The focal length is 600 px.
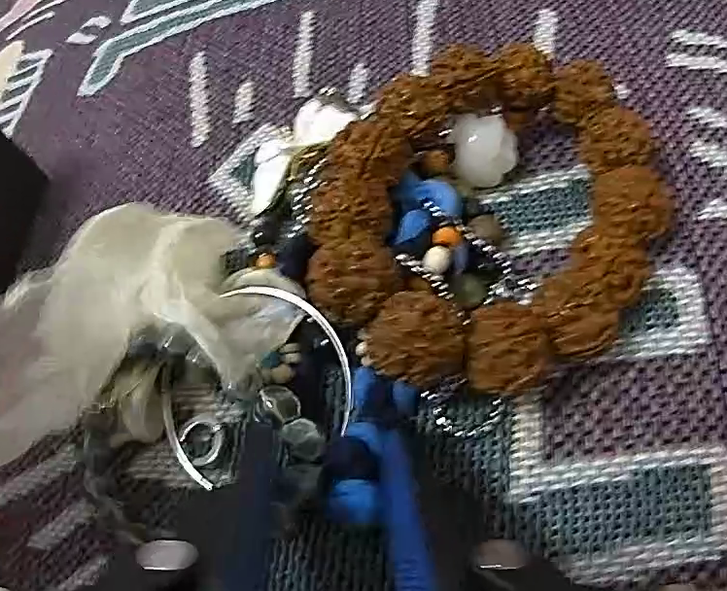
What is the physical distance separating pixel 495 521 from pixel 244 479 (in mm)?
53

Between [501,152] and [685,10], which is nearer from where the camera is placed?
[501,152]

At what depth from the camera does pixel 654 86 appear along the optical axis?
0.523 feet

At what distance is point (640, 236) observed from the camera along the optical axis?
125 millimetres

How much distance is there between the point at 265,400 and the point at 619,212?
0.09m

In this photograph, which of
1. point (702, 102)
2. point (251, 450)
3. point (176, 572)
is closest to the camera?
point (176, 572)

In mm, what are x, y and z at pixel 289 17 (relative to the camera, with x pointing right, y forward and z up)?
(-29, 226, 114)

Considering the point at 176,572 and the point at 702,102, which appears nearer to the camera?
the point at 176,572

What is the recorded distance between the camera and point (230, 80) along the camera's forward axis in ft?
0.70

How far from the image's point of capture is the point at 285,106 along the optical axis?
19.6 cm

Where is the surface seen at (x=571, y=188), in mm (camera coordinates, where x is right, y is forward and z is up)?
(55, 150, 28)

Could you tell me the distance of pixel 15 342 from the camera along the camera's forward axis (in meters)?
0.11

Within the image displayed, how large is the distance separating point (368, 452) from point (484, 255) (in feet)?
0.17

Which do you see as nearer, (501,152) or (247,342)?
(247,342)

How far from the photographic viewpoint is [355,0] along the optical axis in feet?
0.72

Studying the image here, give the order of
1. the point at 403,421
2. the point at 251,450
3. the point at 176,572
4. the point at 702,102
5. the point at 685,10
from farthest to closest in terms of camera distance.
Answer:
1. the point at 685,10
2. the point at 702,102
3. the point at 403,421
4. the point at 251,450
5. the point at 176,572

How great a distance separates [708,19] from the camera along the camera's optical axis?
16.7cm

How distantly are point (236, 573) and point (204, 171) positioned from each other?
0.15 m

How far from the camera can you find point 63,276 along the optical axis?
0.397 ft

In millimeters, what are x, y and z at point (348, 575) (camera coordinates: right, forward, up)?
(-3, 118, -60)

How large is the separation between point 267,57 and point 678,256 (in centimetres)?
16.3

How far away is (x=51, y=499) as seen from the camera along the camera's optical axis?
146 mm

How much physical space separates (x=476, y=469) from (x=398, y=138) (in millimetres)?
76
